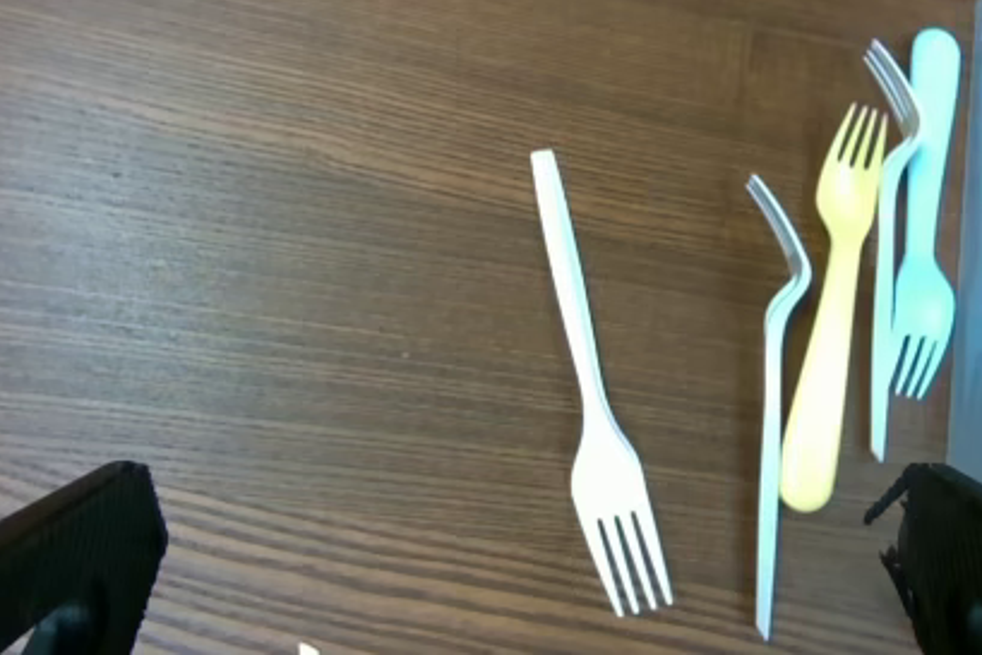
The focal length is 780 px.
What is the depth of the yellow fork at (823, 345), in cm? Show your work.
Physical size ≈ 16.6 cm
Opposite edges: (799, 509), (860, 105)
Size in pixels = sqrt((860 - 799)^2 + (509 - 105)^2) = 409 px
Distance = focal length * physical size / size in pixels = 780 * 16.6 / 409 = 31.7 cm
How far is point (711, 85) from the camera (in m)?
0.32
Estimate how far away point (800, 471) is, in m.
0.29
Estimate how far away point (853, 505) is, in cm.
29.2
